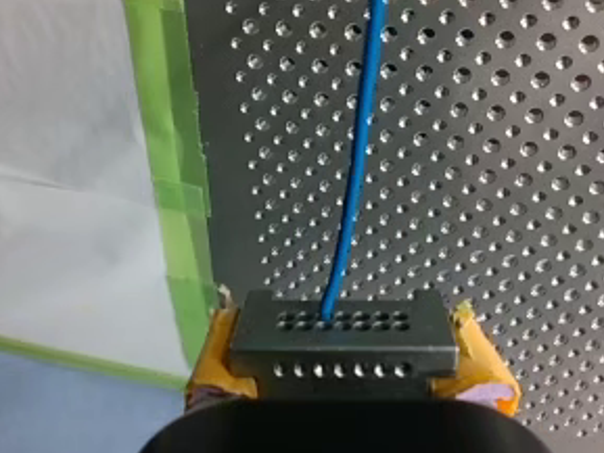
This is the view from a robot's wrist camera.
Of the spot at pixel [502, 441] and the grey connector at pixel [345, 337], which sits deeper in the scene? the grey connector at pixel [345, 337]
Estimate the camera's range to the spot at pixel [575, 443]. 46.8 cm
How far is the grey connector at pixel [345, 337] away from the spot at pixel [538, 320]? 33.7 cm
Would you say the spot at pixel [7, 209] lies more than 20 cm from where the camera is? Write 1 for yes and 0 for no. 1
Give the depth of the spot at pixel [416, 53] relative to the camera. 33.8 cm
